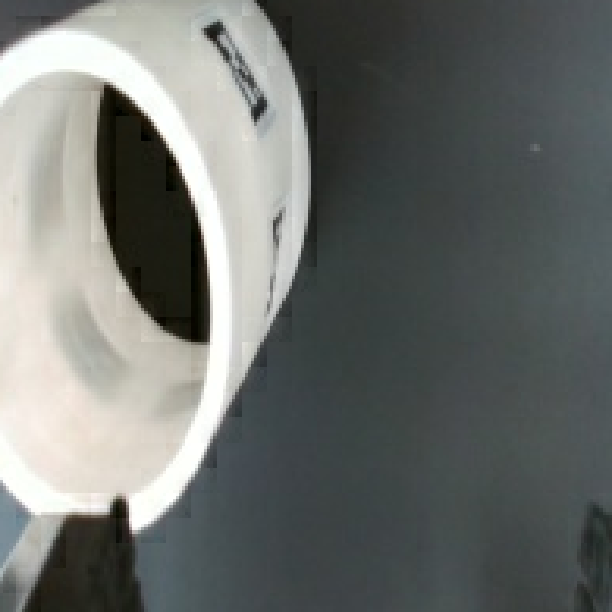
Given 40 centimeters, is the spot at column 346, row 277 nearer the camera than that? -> Yes.
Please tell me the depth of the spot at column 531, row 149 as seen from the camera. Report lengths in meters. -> 0.194
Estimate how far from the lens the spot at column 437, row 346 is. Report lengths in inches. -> 8.2
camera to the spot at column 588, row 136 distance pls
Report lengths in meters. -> 0.193
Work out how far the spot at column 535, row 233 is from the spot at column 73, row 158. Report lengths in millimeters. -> 174
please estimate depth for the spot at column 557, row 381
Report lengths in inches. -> 8.3
